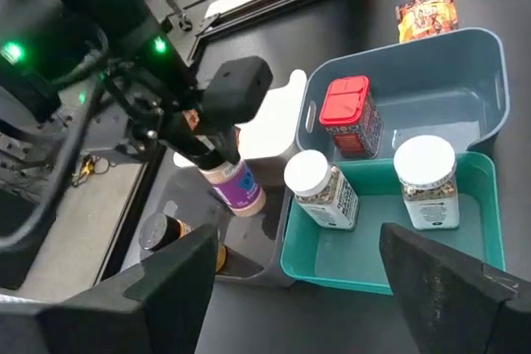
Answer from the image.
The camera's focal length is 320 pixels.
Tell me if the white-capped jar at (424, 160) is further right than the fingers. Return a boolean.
True
